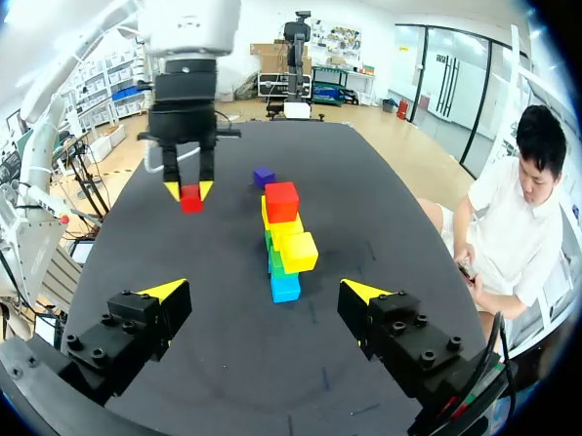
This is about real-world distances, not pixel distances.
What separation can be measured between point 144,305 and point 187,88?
0.192m

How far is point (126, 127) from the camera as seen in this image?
2618mm

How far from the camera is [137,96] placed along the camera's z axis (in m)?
2.779

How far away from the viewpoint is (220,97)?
3298 mm

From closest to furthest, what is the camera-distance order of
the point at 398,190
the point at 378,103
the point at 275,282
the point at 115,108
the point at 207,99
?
the point at 207,99
the point at 275,282
the point at 398,190
the point at 115,108
the point at 378,103

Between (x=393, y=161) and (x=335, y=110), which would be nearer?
(x=393, y=161)

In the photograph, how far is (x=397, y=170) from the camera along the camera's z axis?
80.62 inches

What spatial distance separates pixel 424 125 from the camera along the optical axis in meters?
3.313

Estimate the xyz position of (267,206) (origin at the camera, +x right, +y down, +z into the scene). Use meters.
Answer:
(-0.024, -0.012, 0.205)

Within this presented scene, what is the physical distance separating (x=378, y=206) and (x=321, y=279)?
20.4cm

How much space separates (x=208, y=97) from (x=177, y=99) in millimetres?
32

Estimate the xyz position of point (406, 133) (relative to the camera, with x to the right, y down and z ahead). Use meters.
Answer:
(2.076, -1.457, 3.009)

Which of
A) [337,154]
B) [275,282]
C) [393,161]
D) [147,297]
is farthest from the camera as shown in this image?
[393,161]

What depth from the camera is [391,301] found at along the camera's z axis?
2.74 inches

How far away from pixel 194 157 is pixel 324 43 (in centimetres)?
444.6

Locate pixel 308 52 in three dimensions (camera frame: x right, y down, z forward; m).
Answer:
(0.431, -3.288, 3.127)

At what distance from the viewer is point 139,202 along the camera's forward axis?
1.118ft

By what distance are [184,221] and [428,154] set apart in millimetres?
3283

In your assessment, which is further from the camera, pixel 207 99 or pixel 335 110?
pixel 335 110

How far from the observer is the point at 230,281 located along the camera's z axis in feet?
0.841

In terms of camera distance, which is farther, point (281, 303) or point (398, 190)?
point (398, 190)

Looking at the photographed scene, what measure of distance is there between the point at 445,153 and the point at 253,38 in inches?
160.03

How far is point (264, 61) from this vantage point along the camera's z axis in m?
3.019
